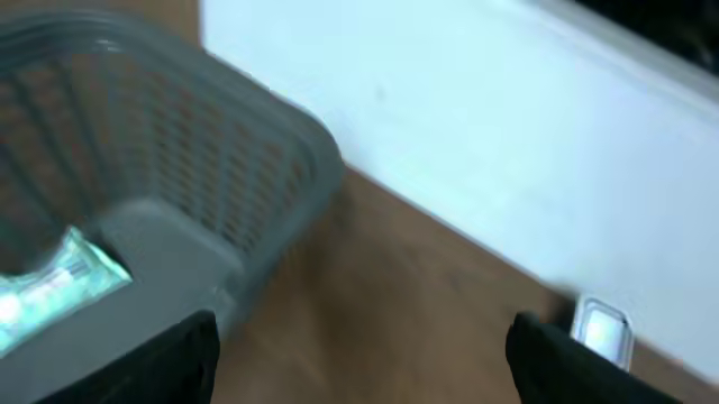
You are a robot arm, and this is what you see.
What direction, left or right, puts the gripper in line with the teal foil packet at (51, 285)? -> Left
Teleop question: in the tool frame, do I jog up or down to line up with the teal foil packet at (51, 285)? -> Down
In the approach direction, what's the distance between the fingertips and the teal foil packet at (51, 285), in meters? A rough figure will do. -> About 0.23 meters
